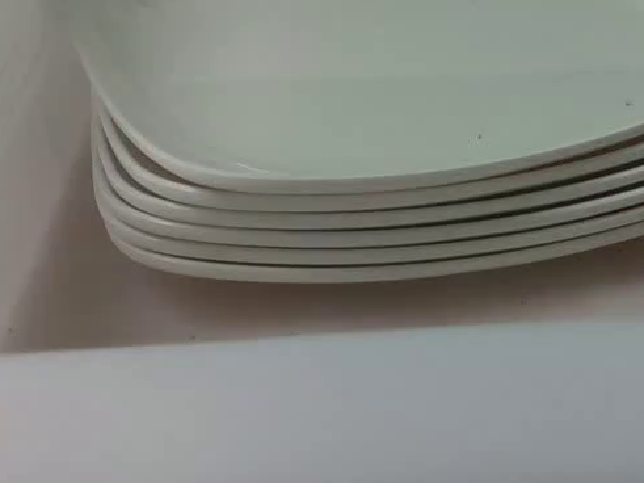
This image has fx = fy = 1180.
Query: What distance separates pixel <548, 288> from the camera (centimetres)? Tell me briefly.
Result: 39.0 centimetres.
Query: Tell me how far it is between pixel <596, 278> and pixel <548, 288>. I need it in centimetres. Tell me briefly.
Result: About 1.7 centimetres apart.
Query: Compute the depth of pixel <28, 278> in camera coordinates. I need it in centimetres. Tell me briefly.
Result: About 41.6 centimetres.
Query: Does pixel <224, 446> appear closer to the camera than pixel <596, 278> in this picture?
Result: yes
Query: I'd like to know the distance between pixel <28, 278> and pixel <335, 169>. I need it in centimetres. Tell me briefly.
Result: ~11.6 centimetres
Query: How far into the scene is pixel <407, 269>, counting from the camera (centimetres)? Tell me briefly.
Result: Maybe 37.1 centimetres.
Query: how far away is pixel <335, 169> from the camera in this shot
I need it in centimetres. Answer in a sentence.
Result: That's 37.0 centimetres.
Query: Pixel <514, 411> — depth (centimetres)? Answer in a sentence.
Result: I'd estimate 14.1 centimetres.
